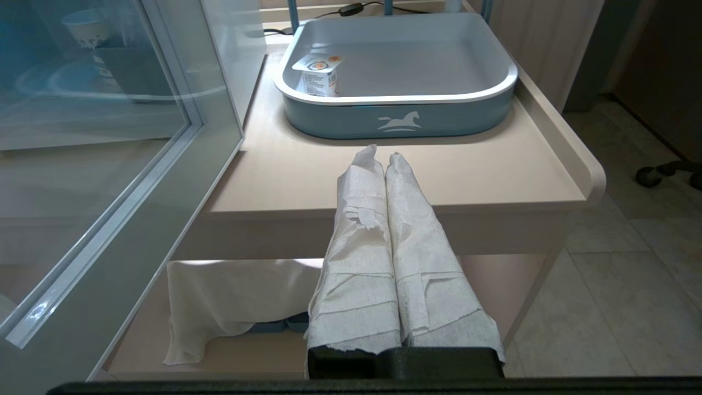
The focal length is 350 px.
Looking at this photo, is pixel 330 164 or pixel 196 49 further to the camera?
pixel 330 164

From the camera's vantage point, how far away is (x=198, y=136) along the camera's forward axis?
1.298ft

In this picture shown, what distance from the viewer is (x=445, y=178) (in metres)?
0.425

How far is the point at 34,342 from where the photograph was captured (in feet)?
0.709

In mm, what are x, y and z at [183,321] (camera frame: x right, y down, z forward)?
(-360, 259, 761)

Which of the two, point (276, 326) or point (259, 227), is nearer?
point (259, 227)

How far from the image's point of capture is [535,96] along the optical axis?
49.6 cm

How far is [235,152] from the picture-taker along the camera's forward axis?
46.6cm

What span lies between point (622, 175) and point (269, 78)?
1752 millimetres

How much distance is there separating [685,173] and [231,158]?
6.874 feet

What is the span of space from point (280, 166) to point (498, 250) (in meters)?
0.300

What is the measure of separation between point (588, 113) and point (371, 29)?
1.827m

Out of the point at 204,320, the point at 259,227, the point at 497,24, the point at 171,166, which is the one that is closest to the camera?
the point at 171,166

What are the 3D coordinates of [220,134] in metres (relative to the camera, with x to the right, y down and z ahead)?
(-0.160, -0.080, 0.434)

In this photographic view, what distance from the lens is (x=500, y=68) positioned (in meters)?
0.530

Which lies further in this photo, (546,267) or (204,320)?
(204,320)

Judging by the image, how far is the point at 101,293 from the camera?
263 millimetres

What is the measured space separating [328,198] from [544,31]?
2.823ft

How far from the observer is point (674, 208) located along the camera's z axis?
1513mm

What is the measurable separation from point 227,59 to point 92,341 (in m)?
0.354

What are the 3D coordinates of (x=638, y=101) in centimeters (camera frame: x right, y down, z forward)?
(161.4, -55.2, 198.6)

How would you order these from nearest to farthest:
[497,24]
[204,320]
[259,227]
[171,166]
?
[171,166]
[259,227]
[204,320]
[497,24]

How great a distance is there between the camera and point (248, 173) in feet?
1.487
